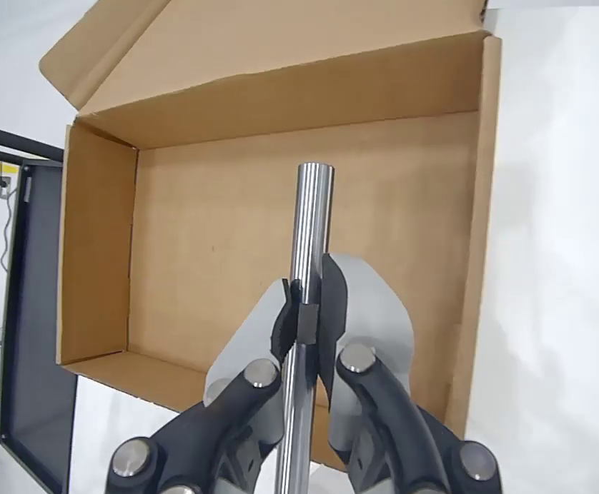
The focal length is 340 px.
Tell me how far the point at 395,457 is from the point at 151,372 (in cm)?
27.9

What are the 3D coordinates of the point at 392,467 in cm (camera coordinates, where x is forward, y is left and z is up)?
(6.4, -1.8, -4.4)

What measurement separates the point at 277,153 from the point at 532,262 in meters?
0.20

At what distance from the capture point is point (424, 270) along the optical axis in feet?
0.72

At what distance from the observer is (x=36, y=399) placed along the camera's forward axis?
717mm

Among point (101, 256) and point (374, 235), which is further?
point (101, 256)

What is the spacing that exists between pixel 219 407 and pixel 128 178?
0.31 m

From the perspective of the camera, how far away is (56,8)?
137.6cm

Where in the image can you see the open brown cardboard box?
(271, 101)

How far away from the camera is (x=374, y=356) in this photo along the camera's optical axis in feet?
0.27

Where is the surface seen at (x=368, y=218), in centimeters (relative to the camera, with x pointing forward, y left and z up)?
(23.9, -4.7, 1.8)

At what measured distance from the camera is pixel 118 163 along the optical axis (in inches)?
12.59

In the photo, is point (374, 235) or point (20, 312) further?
point (20, 312)

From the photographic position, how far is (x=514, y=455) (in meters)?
0.19

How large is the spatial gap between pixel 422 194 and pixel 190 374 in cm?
23.6

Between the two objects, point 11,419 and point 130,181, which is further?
point 11,419

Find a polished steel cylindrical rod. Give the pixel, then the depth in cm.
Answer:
(314, 220), 12.0 cm

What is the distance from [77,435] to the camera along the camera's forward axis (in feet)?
1.26

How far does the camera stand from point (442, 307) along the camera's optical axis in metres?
0.21
